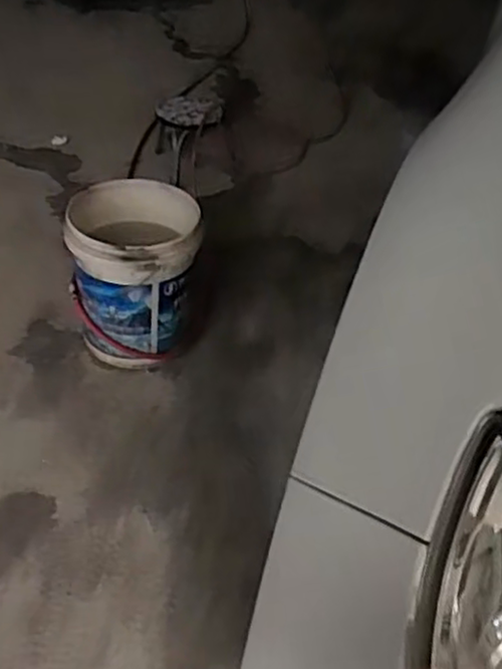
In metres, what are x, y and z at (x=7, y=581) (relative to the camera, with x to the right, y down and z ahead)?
(-0.445, 0.451, 1.280)

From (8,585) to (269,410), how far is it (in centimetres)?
70.2

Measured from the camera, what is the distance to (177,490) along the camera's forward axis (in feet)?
4.996

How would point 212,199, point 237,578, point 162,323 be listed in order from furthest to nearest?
point 212,199
point 162,323
point 237,578

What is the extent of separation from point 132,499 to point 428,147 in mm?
978

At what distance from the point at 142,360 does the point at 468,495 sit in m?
1.393

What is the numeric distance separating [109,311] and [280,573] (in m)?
1.187

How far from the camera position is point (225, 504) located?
58.08 inches

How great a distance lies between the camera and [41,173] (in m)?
2.296

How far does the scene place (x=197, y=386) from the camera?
1.743 meters

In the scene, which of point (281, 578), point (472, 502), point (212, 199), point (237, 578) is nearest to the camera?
point (472, 502)

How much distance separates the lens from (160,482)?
5.088ft

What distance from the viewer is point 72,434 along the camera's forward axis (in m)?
1.622

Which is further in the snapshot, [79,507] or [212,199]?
[212,199]

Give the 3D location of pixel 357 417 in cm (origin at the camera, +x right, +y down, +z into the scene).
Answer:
(8.0, 6.2, 54.1)

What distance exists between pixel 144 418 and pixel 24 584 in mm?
503

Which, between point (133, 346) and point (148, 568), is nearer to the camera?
point (148, 568)

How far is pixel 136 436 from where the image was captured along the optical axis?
5.413 feet

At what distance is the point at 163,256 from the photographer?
5.025 ft

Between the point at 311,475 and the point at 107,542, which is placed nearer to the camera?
the point at 311,475

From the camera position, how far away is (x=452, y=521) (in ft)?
1.281

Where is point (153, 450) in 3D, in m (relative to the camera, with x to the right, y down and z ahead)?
(-0.224, 0.265, 1.626)

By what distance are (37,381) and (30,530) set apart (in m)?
0.427
